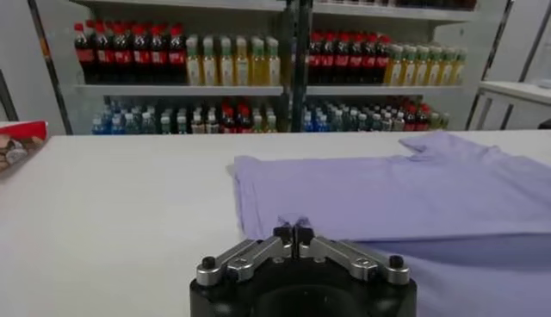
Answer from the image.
> How far into the scene is pixel (509, 198), counting from the camera, in centimetres?
Somewhere near 40cm.
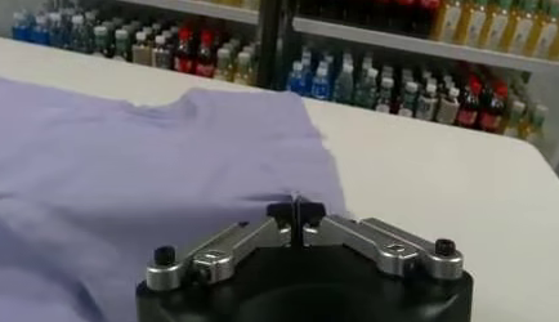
> How far into the scene is pixel (526, 260), counting from the camera, in centimetres?
Somewhere near 35cm.
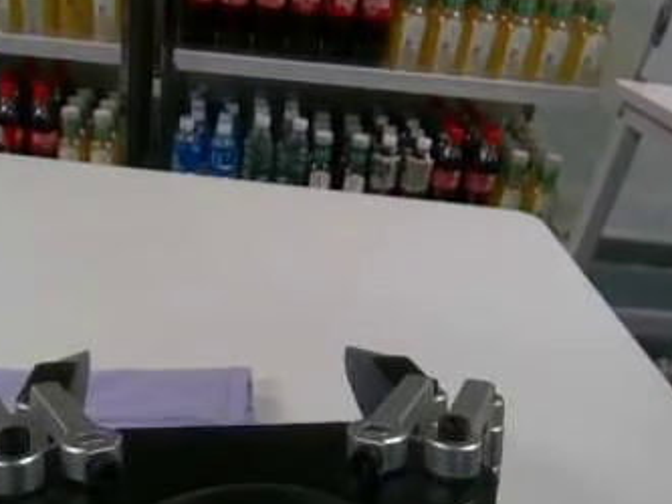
> How far into the scene is pixel (602, 458), counting from the camera, in centimetres?
Somewhere near 39cm.
